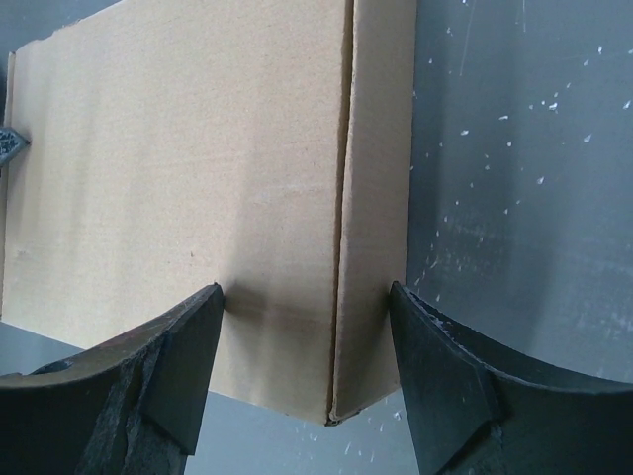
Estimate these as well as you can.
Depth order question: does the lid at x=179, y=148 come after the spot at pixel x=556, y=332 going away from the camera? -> Yes.
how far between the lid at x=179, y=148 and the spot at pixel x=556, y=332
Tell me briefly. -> Around 16.9 cm, point to point.
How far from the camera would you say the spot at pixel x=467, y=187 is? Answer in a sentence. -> The spot at pixel x=467, y=187 sits about 16.5 cm away.
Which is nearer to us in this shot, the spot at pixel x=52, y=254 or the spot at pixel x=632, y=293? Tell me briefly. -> The spot at pixel x=632, y=293, by the look of it.
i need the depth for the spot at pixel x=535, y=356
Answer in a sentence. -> The camera is 14.8 cm from the spot at pixel x=535, y=356.
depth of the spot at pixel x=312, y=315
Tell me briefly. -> Around 12.6 cm.
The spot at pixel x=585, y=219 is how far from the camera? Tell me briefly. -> Approximately 14.2 cm.
